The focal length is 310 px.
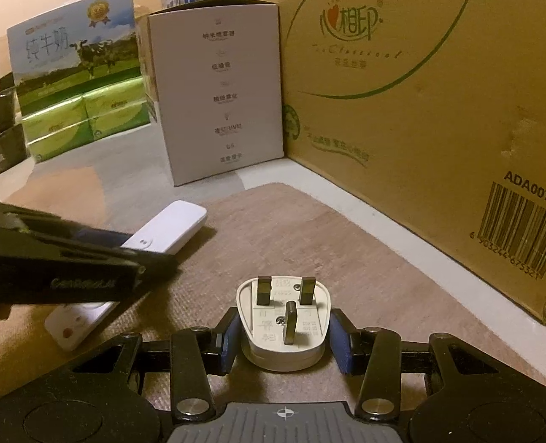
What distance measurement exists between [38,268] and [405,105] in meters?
0.228

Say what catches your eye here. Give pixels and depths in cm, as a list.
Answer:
- plug [284, 319]: 12.7 cm

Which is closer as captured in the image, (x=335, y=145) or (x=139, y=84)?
(x=335, y=145)

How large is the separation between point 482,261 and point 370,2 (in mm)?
198

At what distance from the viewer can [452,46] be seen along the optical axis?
0.143m

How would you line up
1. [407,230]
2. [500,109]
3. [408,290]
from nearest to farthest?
[500,109] → [408,290] → [407,230]

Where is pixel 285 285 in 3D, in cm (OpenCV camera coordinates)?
(0.6, 3.0, 14.9)

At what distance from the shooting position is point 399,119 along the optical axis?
0.204 m

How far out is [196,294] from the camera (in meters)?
0.194

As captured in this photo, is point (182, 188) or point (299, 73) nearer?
point (299, 73)

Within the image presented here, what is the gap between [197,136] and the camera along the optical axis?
30.8 cm

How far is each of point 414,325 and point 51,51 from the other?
0.709 meters

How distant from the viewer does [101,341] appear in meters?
0.162

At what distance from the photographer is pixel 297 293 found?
14.5 cm

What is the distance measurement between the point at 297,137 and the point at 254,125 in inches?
1.92

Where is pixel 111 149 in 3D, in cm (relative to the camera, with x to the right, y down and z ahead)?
(-26.5, -12.1, 46.1)

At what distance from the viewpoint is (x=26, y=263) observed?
0.296 ft

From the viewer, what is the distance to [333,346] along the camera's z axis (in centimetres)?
11.6
